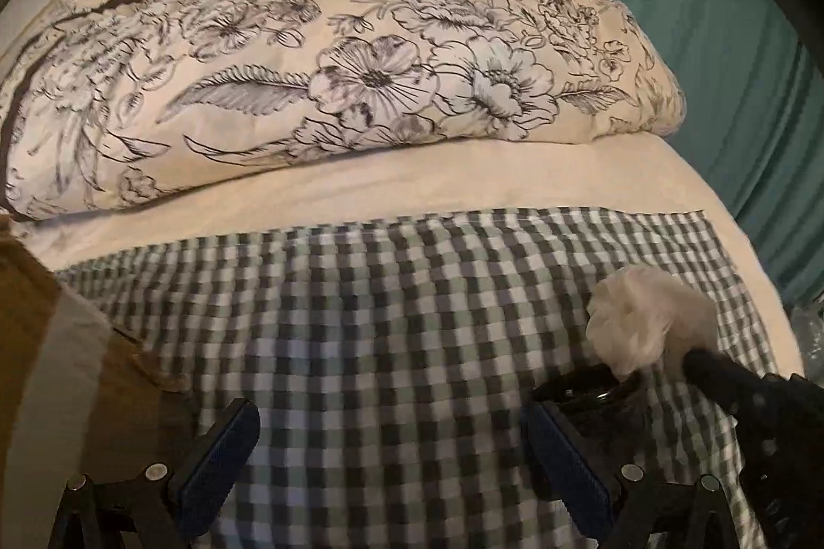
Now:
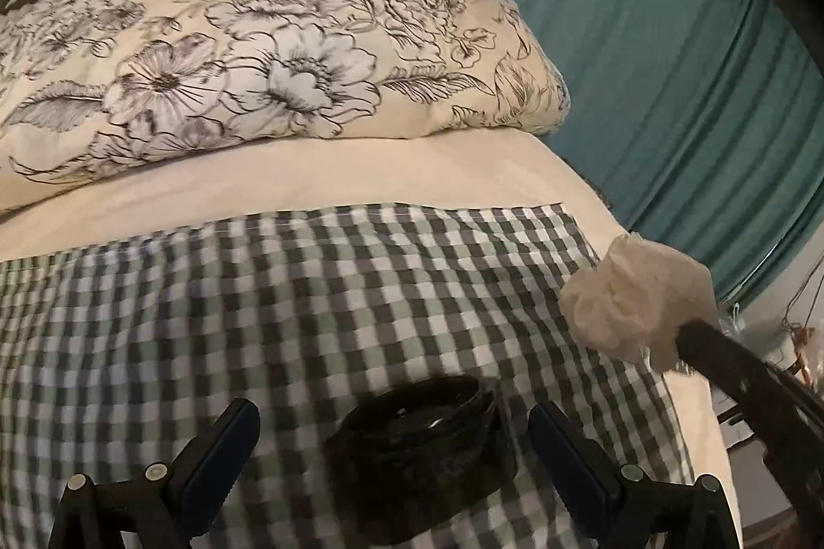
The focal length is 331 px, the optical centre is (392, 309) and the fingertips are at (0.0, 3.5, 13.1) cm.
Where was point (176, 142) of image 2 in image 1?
[388, 135]
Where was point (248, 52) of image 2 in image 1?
[452, 59]
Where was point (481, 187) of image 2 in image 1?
[644, 194]
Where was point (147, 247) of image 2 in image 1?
[399, 230]
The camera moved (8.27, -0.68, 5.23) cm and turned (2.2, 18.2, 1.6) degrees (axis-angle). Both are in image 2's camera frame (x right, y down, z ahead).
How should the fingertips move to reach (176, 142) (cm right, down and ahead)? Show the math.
In image 1: (388, 135)
Lens distortion: too large to triangulate
Depth by eye ≈ 19.4 cm
Right of the camera ≈ -17.1 cm
Down from the camera ≈ -13.2 cm
From the fingertips = (right, down, depth) - fingertips = (-17.1, -13.2, 19.4) - (0.0, 3.5, 13.1) = (-17.1, -16.7, 6.3) cm
Would closing now pinch that exact spot? no
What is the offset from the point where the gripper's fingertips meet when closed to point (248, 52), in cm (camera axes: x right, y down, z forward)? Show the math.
In image 1: (452, 59)
Lens distortion: too large to triangulate
Depth by eye ≈ 17.7 cm
Right of the camera ≈ -11.0 cm
Down from the camera ≈ -19.8 cm
From the fingertips = (right, down, depth) - fingertips = (-11.0, -19.8, 17.7) - (0.0, 3.5, 13.1) = (-11.0, -23.3, 4.6) cm
Would closing now pinch that exact spot? no
